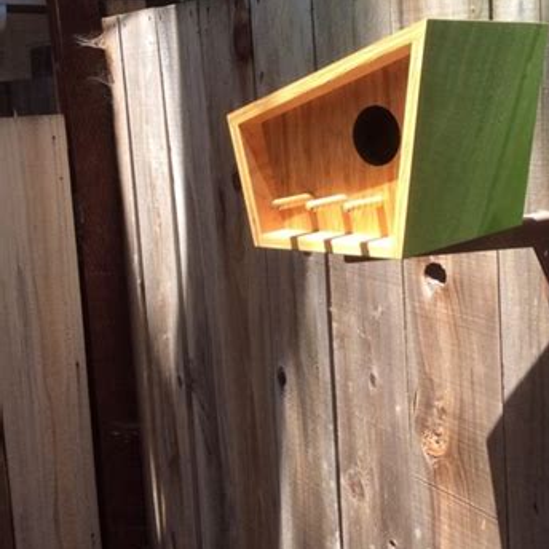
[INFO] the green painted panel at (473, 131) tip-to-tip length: 0.23 m
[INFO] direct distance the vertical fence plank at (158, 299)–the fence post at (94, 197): 0.24 m
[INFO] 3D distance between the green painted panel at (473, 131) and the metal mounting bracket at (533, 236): 0.15 m
